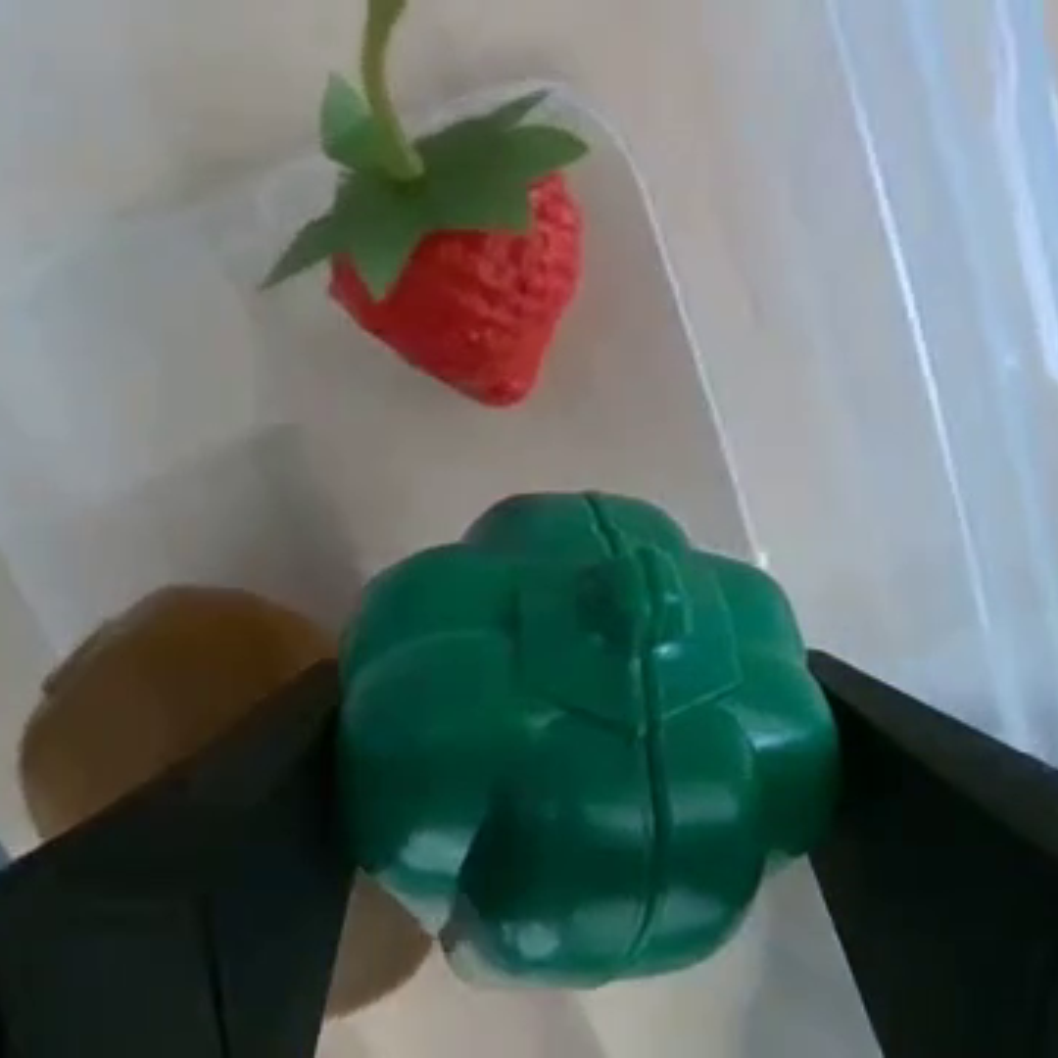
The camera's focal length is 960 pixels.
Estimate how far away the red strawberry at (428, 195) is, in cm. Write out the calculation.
Real size ≈ 3.5 cm
Edges: (323, 147), (579, 265)
Size in pixels = √((579 − 323)² + (265 − 147)²) = 282 px
Distance = focal length × real size ÷ size in pixels = 960 × 3.5 ÷ 282 = 11.9 cm
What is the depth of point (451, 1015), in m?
0.184
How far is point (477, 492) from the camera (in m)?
0.151
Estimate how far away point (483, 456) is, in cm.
15.0
